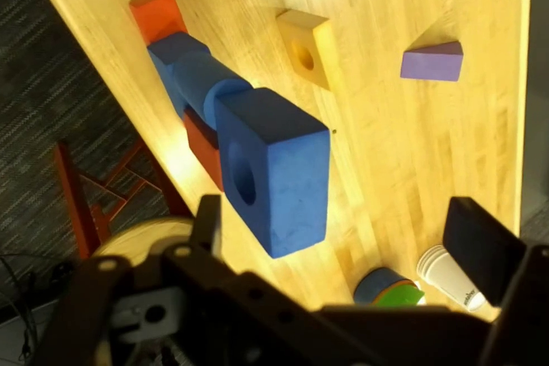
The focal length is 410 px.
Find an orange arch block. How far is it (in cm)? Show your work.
Pixel: (155, 9)
Opposite edges: (137, 24), (178, 8)
Size in pixels = √((178 - 137)² + (24 - 8)²) = 44 px
Physical size ≈ 4.0 cm
Distance = focal length × physical size / size in pixels = 410 × 4.0 / 44 = 37.3 cm
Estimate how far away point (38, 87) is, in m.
1.267
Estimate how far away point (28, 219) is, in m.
1.421
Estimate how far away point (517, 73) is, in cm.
69.4
